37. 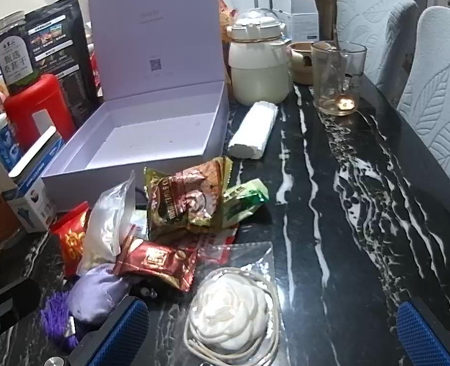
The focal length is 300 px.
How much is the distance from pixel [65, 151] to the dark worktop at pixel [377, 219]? 0.408 meters.
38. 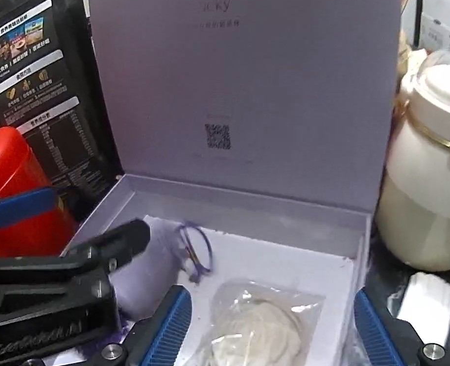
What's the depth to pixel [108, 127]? 0.289 meters.
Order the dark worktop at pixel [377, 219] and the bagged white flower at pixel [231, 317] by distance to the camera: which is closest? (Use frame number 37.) The bagged white flower.
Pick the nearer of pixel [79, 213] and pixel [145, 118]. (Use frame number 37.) Pixel [79, 213].
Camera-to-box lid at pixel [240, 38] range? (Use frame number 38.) 0.164 meters.
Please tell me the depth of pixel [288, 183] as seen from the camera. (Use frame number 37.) 0.336 meters.
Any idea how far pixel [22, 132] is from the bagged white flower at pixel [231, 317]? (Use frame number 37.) 0.389 meters.
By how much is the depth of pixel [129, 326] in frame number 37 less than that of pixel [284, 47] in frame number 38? 0.062 meters.
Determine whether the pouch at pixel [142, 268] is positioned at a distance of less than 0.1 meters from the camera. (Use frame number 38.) Nope.
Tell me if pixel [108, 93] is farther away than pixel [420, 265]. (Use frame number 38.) Yep.
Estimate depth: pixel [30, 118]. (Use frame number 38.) 0.243 meters.
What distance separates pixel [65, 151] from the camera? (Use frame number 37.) 0.388 meters.
